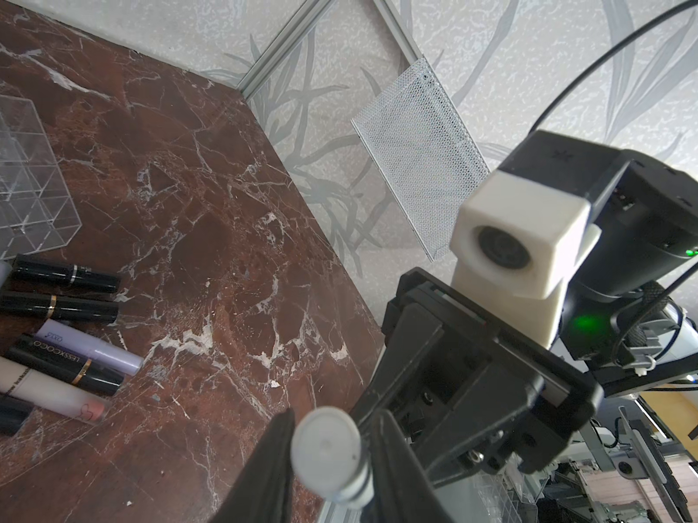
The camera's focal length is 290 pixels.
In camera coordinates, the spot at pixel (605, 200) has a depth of 10 cm.
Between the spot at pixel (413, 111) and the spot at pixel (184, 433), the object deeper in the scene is the spot at pixel (413, 111).
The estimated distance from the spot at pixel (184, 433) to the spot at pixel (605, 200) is 36 cm.
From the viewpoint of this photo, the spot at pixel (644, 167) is 15 cm away.
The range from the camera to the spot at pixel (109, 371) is 24 cm.
